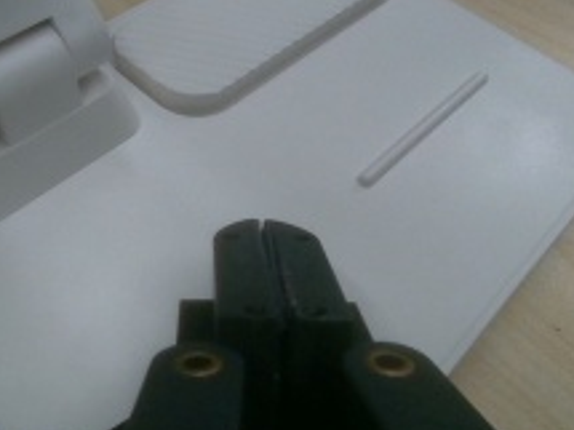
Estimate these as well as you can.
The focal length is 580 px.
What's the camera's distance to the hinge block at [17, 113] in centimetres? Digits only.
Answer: 10.6
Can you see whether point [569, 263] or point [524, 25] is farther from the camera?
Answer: point [524, 25]
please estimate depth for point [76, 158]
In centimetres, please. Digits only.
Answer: 12.3
